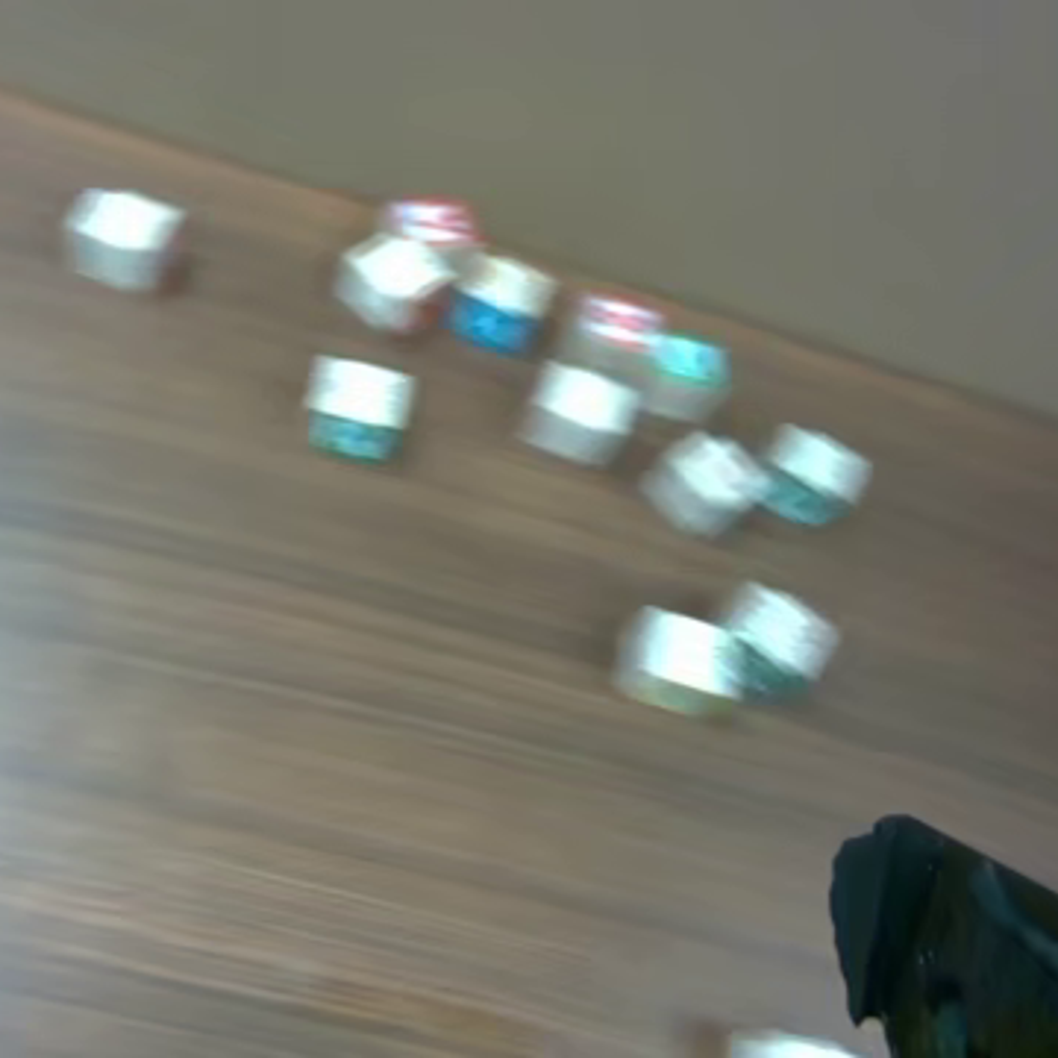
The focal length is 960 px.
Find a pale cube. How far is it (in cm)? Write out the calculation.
Location: (706, 483)
Opposite edges: (664, 517), (742, 450)
Size in the image = sqrt((742 - 664)^2 + (517 - 450)^2) = 103 px
Real size ≈ 4.7 cm
Distance = focal length * real size / size in the image = 960 * 4.7 / 103 = 43.8 cm
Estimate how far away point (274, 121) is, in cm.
49.1
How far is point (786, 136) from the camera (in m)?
0.446
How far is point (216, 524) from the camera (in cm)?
40.4
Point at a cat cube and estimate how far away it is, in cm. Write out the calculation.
Location: (818, 468)
Opposite edges: (765, 456), (852, 499)
Size in the image = sqrt((852 - 765)^2 + (499 - 456)^2) = 97 px
Real size ≈ 4.5 cm
Distance = focal length * real size / size in the image = 960 * 4.5 / 97 = 44.5 cm
